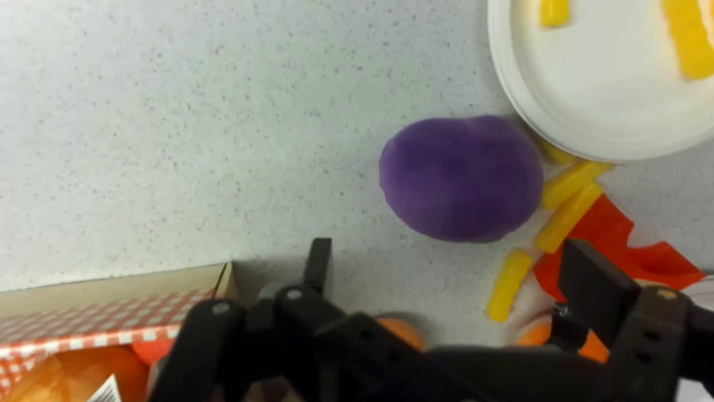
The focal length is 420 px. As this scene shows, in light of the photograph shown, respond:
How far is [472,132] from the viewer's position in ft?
0.692

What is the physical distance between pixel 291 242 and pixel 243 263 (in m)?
0.037

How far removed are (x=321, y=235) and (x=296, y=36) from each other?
123mm

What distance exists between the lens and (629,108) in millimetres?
248

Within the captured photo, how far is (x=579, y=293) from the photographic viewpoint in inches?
5.65

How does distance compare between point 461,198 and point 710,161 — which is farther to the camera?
point 710,161

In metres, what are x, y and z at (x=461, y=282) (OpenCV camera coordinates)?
(0.072, 0.056, 0.289)

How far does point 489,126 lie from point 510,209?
45 millimetres

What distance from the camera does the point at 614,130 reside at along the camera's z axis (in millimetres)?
248

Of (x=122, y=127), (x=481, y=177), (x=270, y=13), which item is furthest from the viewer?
(x=122, y=127)

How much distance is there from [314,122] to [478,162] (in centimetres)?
10.2

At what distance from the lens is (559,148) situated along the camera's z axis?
0.248 meters

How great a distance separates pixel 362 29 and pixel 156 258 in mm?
199

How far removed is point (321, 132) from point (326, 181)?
0.102 feet

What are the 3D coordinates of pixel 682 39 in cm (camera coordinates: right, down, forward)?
(18.3, -9.0, 23.5)

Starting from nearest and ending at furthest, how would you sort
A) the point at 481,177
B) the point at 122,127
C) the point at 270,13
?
the point at 481,177
the point at 270,13
the point at 122,127

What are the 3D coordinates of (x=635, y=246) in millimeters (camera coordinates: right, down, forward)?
(183, 30, 276)

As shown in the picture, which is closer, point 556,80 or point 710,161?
point 556,80

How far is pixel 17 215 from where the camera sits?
27.1 cm

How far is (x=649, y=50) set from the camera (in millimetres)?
239

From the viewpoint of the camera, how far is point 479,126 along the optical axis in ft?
0.714

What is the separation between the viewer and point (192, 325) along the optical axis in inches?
4.03

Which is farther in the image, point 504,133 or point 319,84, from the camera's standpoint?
point 319,84
